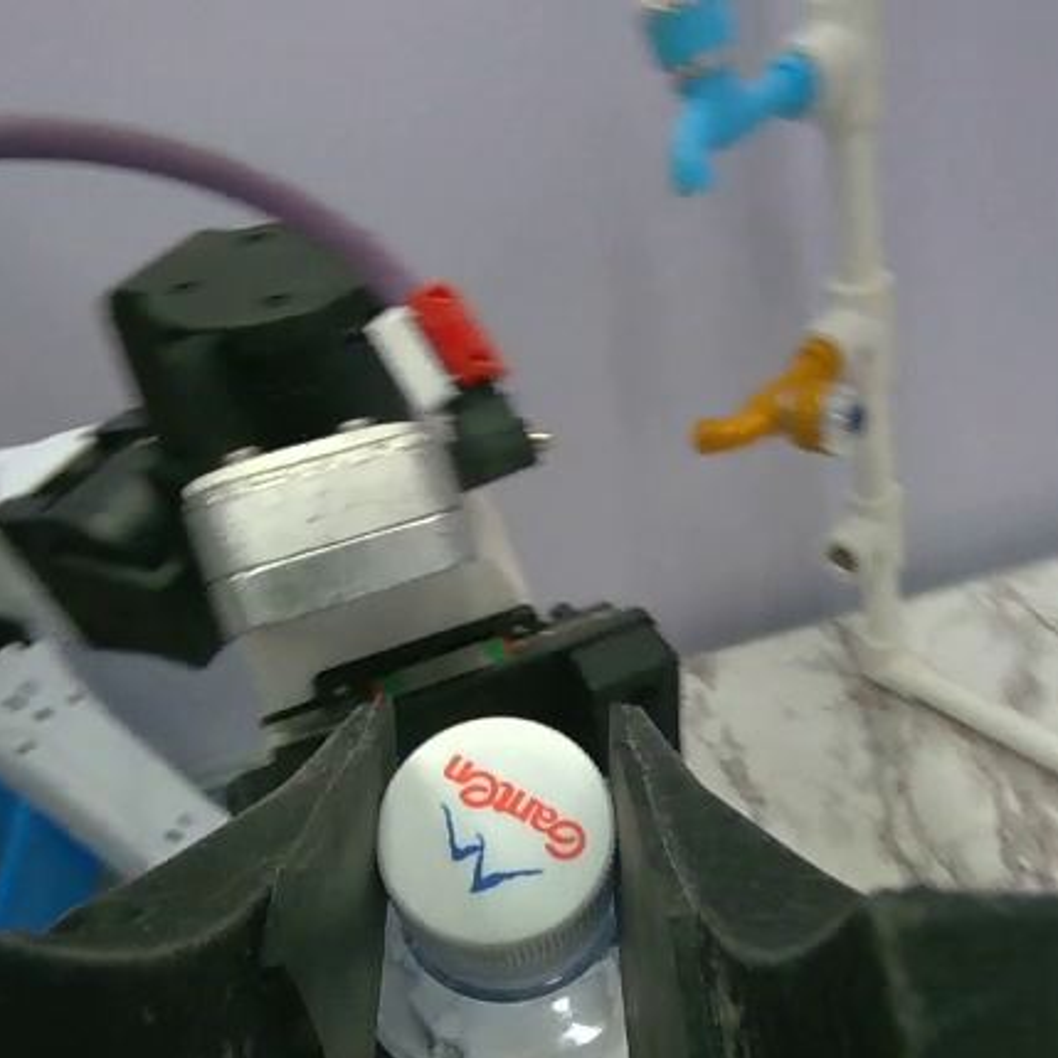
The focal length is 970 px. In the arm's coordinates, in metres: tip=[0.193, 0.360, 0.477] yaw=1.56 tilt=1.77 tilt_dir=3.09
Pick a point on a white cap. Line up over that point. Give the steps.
White cap: at (496, 820)
Where the gripper would land: below the image
Error right in the image ≈ 0.001 m
Error up in the image ≈ -0.030 m, after correcting for the viewing angle (in raw pixels, the point is above the landing spot)
Image right, in the arm's axes = (cos(yaw), sin(yaw)) = (cos(1.56), sin(1.56)) = (0.011, 1.000)
Image up, in the arm's axes = (-sin(yaw), cos(yaw)) = (-1.000, 0.011)
Move = error right · image right + error up · image up = 0.001 · (0.011, 1.000) + (-0.030) · (-1.000, 0.011) = (0.030, 0.001) m
Goal = tip + move = (0.193, 0.360) + (0.030, 0.001) = (0.223, 0.361) m
Length of the move = √(0.030² + 0.001²) = 0.030 m
Lined up already (within 0.02 m)? 0.030 ≥ 0.02, so no
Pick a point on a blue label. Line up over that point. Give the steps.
Blue label: at (484, 881)
Where the gripper would land: below the image
Error right in the image ≈ 0.000 m
Error up in the image ≈ -0.037 m, after correcting for the viewing angle (in raw pixels, the point is above the landing spot)
Image right, in the arm's axes = (cos(yaw), sin(yaw)) = (cos(1.56), sin(1.56)) = (0.011, 1.000)
Image up, in the arm's axes = (-sin(yaw), cos(yaw)) = (-1.000, 0.011)
Move = error right · image right + error up · image up = 0.000 · (0.011, 1.000) + (-0.037) · (-1.000, 0.011) = (0.037, 0.000) m
Goal = tip + move = (0.193, 0.360) + (0.037, 0.000) = (0.230, 0.360) m
Length of the move = √(0.037² + 0.000²) = 0.037 m
Lined up already (within 0.02 m)? 0.037 ≥ 0.02, so no
